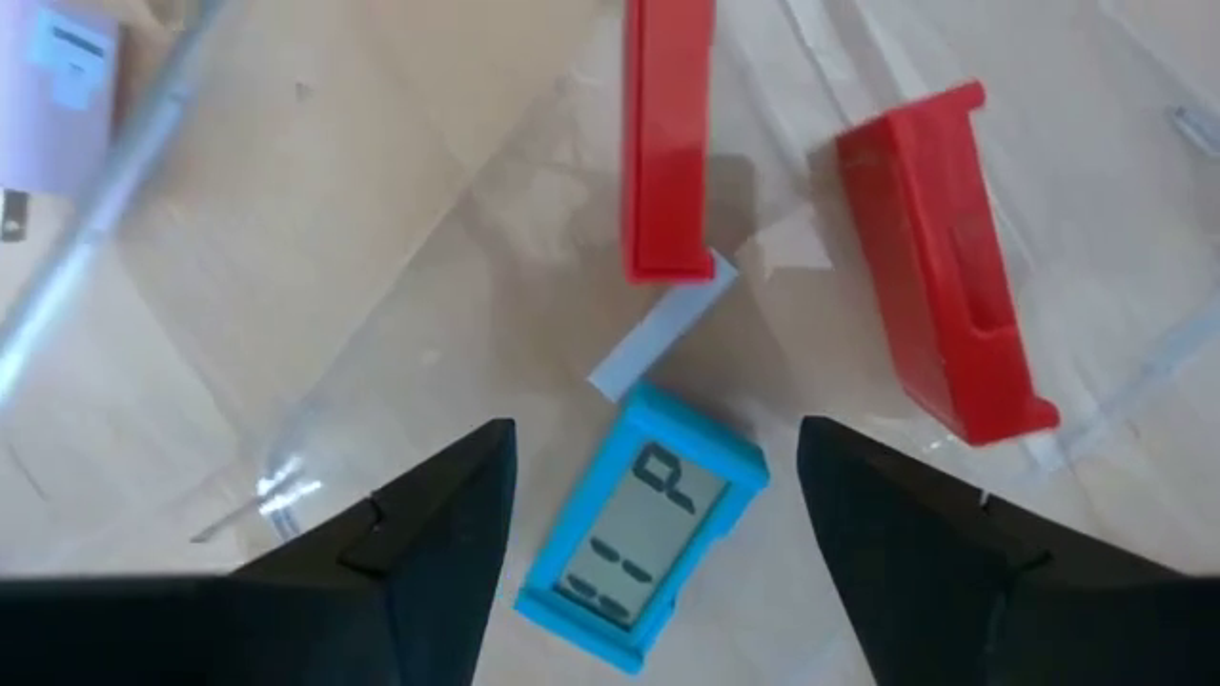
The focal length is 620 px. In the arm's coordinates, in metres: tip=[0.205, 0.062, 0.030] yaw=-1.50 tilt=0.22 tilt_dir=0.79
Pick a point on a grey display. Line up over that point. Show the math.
Grey display: pixel (639, 530)
Spot straight below the gripper: (676, 390)
Gap right in the image ≈ -0.007 m
Gap up in the image ≈ -0.032 m
Image right, in the arm's axes = (cos(yaw), sin(yaw)) = (cos(-1.50), sin(-1.50)) = (0.071, -0.997)
Image up, in the arm's axes = (-sin(yaw), cos(yaw)) = (0.997, 0.071)
Move = gap right × image right + gap up × image up = -0.007 × (0.071, -0.997) + (-0.032) × (0.997, 0.071) = (-0.032, 0.005) m
Goal = tip + move = (0.205, 0.062) + (-0.032, 0.005) = (0.173, 0.067) m
Length of the move = √((-0.032)² + 0.005²) = 0.032 m
Lined up before moving (within 0.02 m)? 0.032 ≥ 0.02, so no
